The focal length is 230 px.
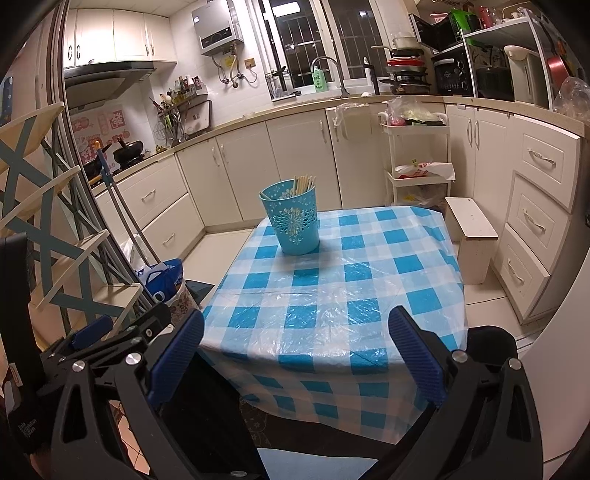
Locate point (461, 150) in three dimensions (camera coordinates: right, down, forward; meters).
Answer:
(0.967, -0.571, 0.979)

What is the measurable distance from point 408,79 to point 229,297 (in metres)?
1.640

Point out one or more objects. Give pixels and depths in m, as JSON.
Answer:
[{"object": "chopsticks", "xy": [303, 184], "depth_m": 0.553}]

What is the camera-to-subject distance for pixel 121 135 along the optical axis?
1.429 metres

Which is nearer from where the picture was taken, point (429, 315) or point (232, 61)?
point (429, 315)

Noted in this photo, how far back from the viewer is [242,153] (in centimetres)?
147.1

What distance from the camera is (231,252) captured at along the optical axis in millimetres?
1497

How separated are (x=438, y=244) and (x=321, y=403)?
462 mm

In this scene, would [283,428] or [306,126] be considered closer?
[283,428]

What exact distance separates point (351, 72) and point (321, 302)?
6.626 feet

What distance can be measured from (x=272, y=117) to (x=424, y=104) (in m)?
0.978

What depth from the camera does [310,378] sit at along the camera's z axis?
356 mm

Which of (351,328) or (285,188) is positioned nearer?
(351,328)

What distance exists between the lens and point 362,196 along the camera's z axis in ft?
4.921

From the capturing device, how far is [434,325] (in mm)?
319

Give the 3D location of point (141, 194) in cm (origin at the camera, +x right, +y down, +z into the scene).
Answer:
(-103.5, -35.7, 122.0)

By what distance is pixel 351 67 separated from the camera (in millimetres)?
1485

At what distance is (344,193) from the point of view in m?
1.517
